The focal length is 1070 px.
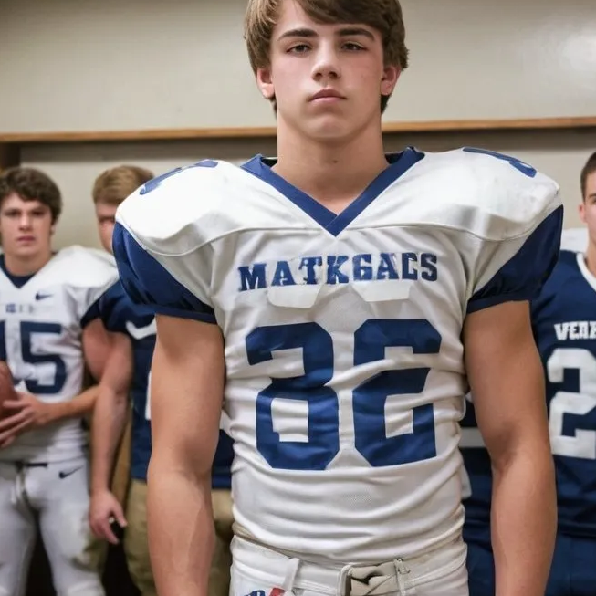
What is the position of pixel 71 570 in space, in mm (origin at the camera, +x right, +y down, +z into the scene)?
(-564, 680, 2668)

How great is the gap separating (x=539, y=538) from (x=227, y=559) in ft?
4.59

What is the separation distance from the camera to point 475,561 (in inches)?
93.1

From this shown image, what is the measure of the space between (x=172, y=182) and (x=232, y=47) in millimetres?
1960

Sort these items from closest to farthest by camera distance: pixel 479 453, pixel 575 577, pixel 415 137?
pixel 575 577 → pixel 479 453 → pixel 415 137

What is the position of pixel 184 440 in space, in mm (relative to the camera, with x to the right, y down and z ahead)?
(-137, 173, 1300)

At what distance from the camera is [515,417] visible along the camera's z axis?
4.16ft

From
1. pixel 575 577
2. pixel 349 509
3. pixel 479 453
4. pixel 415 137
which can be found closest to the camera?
pixel 349 509

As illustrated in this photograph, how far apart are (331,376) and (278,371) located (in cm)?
7

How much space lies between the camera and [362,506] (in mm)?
1242

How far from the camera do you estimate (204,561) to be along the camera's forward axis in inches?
51.3

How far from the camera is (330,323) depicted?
125cm

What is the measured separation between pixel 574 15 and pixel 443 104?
1.39 ft

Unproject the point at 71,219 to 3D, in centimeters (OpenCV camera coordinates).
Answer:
(-70, -24, 332)

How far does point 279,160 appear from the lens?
1344mm

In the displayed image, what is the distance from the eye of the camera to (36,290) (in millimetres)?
2689

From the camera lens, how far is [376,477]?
4.06ft

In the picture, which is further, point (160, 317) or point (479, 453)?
point (479, 453)

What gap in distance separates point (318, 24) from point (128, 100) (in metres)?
2.11

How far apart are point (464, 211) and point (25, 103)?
7.96 feet

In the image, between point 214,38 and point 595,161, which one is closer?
point 595,161

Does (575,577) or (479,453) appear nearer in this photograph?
(575,577)

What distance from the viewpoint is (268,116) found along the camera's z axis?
3.17 metres
